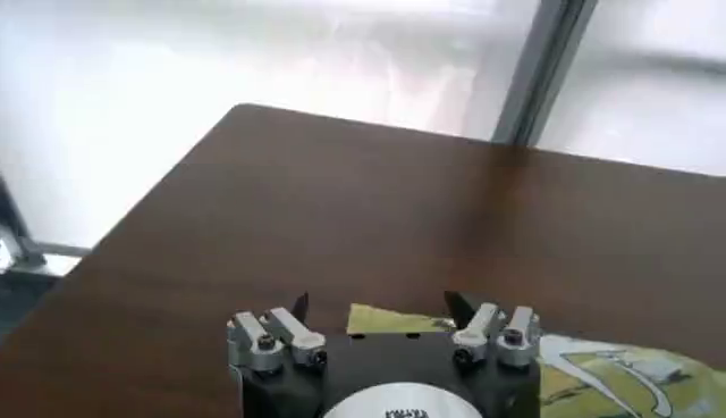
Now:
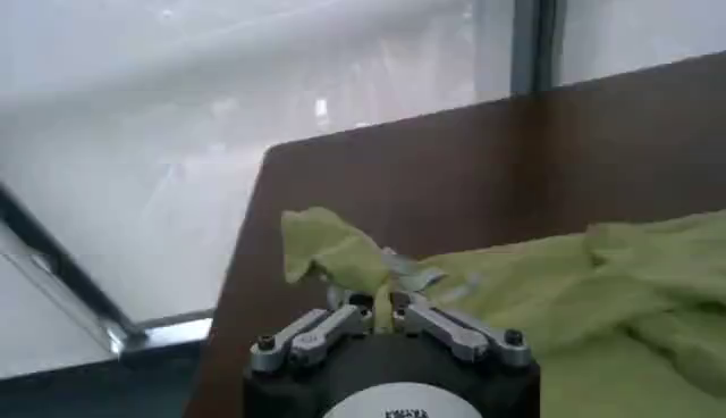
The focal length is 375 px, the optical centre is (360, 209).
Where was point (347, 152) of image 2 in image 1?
[316, 134]
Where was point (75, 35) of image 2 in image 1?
out of view
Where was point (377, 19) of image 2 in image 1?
[390, 21]
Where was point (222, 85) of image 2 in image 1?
[215, 27]
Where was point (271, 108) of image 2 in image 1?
[258, 68]
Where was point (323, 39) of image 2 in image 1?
[332, 19]
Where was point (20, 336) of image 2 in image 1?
out of view
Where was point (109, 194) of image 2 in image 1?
[53, 95]
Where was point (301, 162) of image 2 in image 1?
[266, 127]
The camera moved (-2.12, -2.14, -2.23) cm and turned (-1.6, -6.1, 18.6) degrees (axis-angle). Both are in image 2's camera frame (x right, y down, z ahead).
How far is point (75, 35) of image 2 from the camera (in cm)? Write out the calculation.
Same point in image 1: out of view, so can't triangulate
Depth ≈ 66.6 cm
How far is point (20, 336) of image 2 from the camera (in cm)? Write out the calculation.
Same point in image 1: out of view, so can't triangulate
Depth ≈ 113.0 cm
